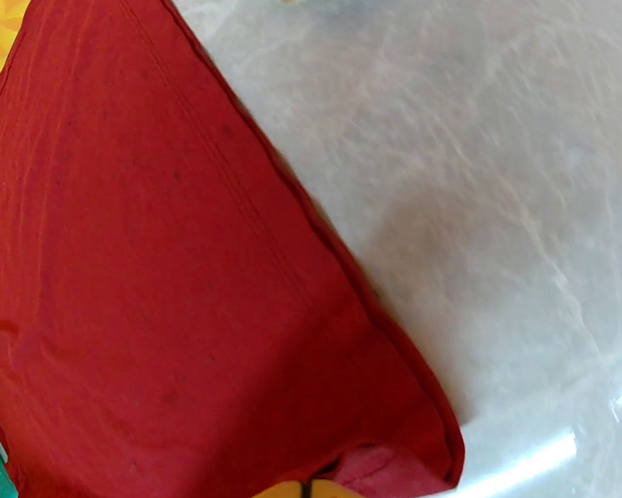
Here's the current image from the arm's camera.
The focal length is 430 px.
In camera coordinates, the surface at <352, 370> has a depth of 15 cm.
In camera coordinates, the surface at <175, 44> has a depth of 18 cm.
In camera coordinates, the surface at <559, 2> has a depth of 10 cm.
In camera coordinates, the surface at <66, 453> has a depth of 28 cm.
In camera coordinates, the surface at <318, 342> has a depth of 16 cm.
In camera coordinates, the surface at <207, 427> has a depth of 19 cm.
